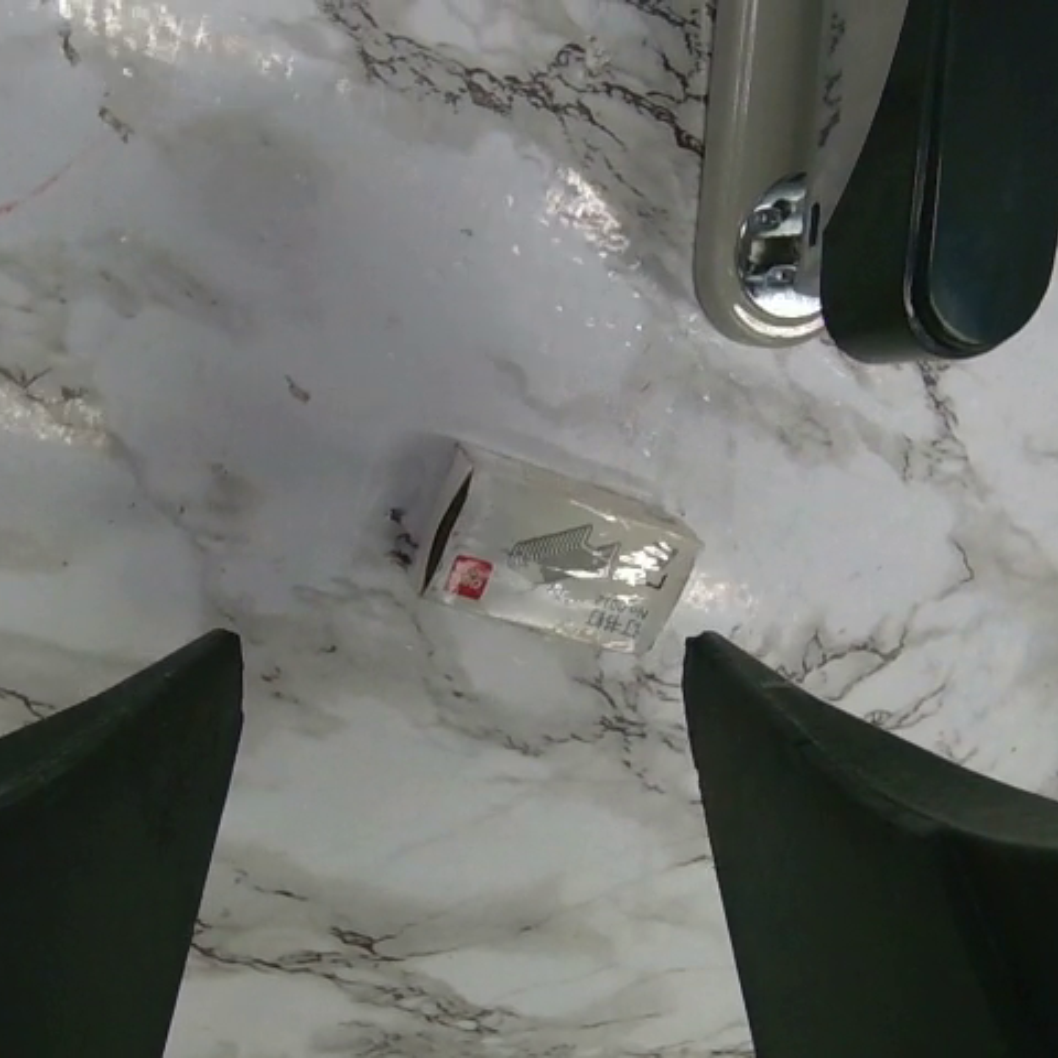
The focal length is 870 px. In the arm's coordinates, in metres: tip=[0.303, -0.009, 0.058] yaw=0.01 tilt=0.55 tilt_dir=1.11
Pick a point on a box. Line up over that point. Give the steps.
Box: at (525, 545)
Where the gripper would land: (430, 582)
Offset right in the picture ≈ 0.019 m
Offset up in the picture ≈ 0.006 m
Picture right, in the arm's axes = (cos(yaw), sin(yaw)) = (cos(0.01), sin(0.01)) = (1.000, 0.010)
Picture up, in the arm's axes = (-sin(yaw), cos(yaw)) = (-0.010, 1.000)
Move = offset right · picture right + offset up · picture up = 0.019 · (1.000, 0.010) + 0.006 · (-0.010, 1.000) = (0.019, 0.006) m
New position = tip + move = (0.303, -0.009) + (0.019, 0.006) = (0.322, -0.003) m
Length of the move = √(0.019² + 0.006²) = 0.01992 m
Lined up before moving (within 0.02 m)? 0.01992 < 0.02, so yes
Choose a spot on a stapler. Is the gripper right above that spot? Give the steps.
Stapler: at (887, 137)
Where the gripper would land: (430, 582)
Offset right in the picture ≈ 0.064 m
Offset up in the picture ≈ 0.081 m
Picture right, in the arm's axes = (cos(yaw), sin(yaw)) = (cos(0.01), sin(0.01)) = (1.000, 0.010)
Picture up, in the arm's axes = (-sin(yaw), cos(yaw)) = (-0.010, 1.000)
Move = offset right · picture right + offset up · picture up = 0.064 · (1.000, 0.010) + 0.081 · (-0.010, 1.000) = (0.063, 0.082) m
New position = tip + move = (0.303, -0.009) + (0.063, 0.082) = (0.366, 0.073) m
Length of the move = √(0.063² + 0.082²) = 0.103 m
Lined up (within 0.02 m)? 0.103 ≥ 0.02, so no
